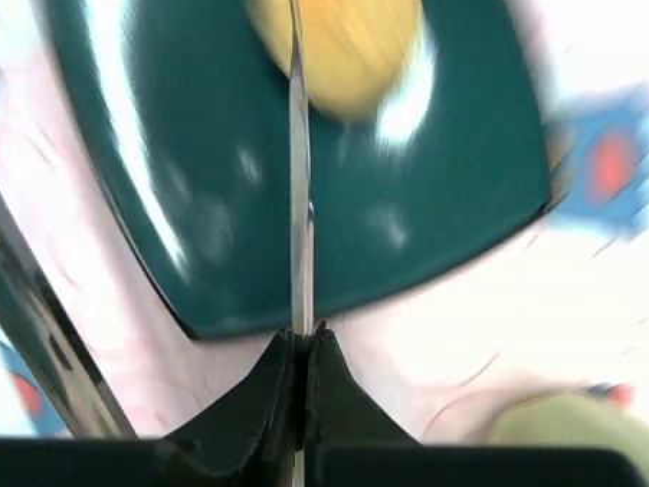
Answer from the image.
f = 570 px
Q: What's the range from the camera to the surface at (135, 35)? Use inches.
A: Around 9.5 in.
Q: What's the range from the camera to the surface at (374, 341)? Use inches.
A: Around 10.2 in.
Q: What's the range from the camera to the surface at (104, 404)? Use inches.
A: Around 10.8 in.
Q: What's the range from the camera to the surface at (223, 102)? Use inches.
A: Around 9.6 in.
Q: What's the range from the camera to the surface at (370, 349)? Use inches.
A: Around 10.2 in.
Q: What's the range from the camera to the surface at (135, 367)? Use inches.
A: Around 10.7 in.
